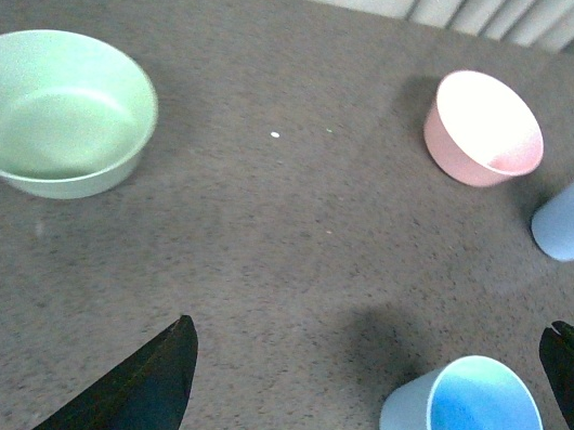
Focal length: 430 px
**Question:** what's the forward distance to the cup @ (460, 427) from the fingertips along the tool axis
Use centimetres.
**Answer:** 11.0 centimetres

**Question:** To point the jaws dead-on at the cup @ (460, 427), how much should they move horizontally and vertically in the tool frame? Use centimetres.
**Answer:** 8.1 centimetres right / 18.0 centimetres down

